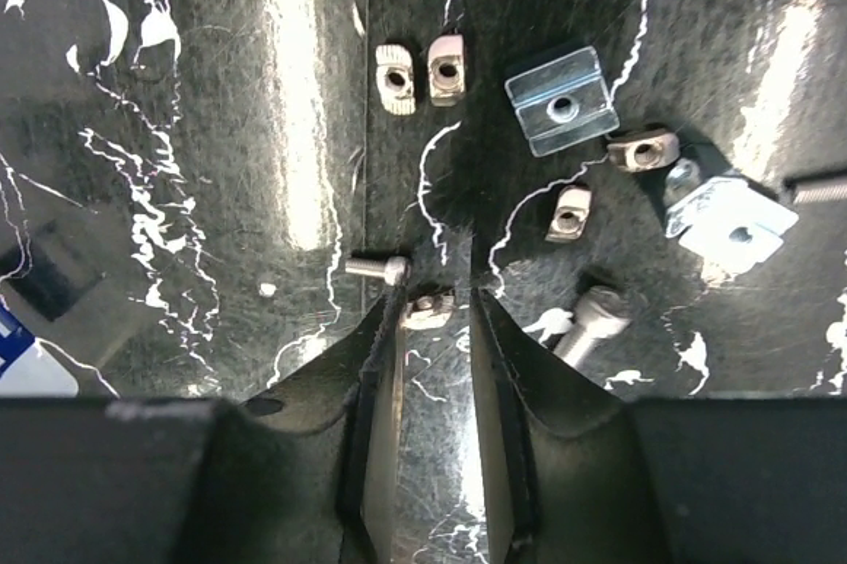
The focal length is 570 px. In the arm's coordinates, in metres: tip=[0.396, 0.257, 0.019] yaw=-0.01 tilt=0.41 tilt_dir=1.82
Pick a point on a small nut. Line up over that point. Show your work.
Small nut: pixel (432, 305)
Where the gripper would land: (440, 280)
Error right in the picture ≈ -0.003 m
Error up in the picture ≈ -0.007 m
Picture right, in the arm's axes = (cos(yaw), sin(yaw)) = (cos(-0.01), sin(-0.01)) = (1.000, -0.010)
Picture up, in the arm's axes = (-sin(yaw), cos(yaw)) = (0.010, 1.000)
Move = error right × picture right + error up × picture up = -0.003 × (1.000, -0.010) + (-0.007) × (0.010, 1.000) = (-0.003, -0.007) m
New position = tip + move = (0.396, 0.257) + (-0.003, -0.007) = (0.393, 0.250) m
Distance to move = √((-0.003)² + (-0.007)²) = 0.008 m
Lined up to begin with (within 0.02 m)? 0.008 < 0.02, so yes
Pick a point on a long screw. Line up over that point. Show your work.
Long screw: pixel (846, 181)
Where the gripper would land: (440, 280)
Error right in the picture ≈ 0.096 m
Error up in the picture ≈ 0.034 m
Picture right, in the arm's axes = (cos(yaw), sin(yaw)) = (cos(-0.01), sin(-0.01)) = (1.000, -0.010)
Picture up, in the arm's axes = (-sin(yaw), cos(yaw)) = (0.010, 1.000)
Move = error right × picture right + error up × picture up = 0.096 × (1.000, -0.010) + 0.034 × (0.010, 1.000) = (0.096, 0.033) m
New position = tip + move = (0.396, 0.257) + (0.096, 0.033) = (0.492, 0.290) m
Distance to move = √(0.096² + 0.033²) = 0.102 m
Lined up to begin with (within 0.02 m)? 0.102 ≥ 0.02, so no
